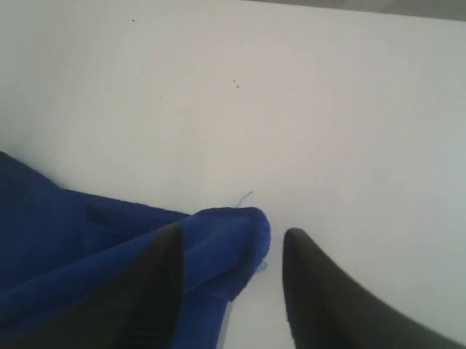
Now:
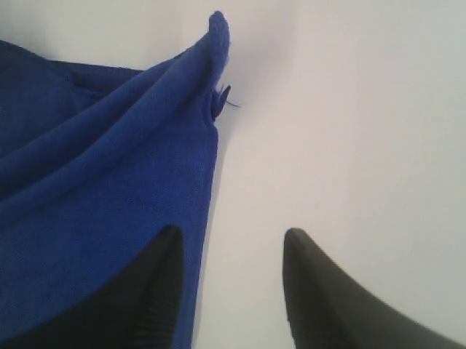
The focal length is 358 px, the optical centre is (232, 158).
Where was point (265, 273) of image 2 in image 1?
out of view
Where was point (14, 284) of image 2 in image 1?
out of view
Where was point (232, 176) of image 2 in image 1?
[243, 312]
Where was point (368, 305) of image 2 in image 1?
on the gripper
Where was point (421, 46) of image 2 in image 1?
[435, 207]
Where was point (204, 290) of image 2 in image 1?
out of view
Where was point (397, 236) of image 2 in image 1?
out of view
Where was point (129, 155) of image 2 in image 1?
hidden
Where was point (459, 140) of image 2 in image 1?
out of view
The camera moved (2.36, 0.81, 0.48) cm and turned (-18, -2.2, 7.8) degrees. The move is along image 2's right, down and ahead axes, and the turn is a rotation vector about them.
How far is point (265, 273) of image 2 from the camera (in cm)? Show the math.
Same point in image 1: out of view, so can't triangulate
Depth by eye ≈ 22.5 cm
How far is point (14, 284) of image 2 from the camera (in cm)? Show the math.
Same point in image 1: out of view, so can't triangulate
Depth by eye ≈ 24.2 cm
